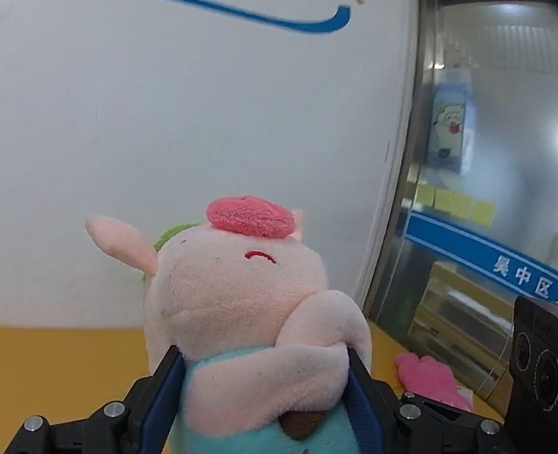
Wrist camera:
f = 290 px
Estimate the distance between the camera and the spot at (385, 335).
The distance from the camera to the spot at (385, 335) comes out to 95.6 centimeters.
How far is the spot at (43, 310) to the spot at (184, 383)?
From the spot at (43, 310) to the spot at (184, 383) it is 77.0 centimeters.
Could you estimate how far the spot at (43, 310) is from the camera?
In this image, the depth of the spot at (43, 310) is roughly 56.4 centimeters.
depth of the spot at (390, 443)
The picture puts the spot at (390, 443) at a depth of 5.8 centimeters.
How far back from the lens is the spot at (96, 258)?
The camera is separated from the spot at (96, 258) by 60.6 centimeters.
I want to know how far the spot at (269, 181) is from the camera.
Looking through the camera, the spot at (269, 181) is about 74.0 centimeters away.
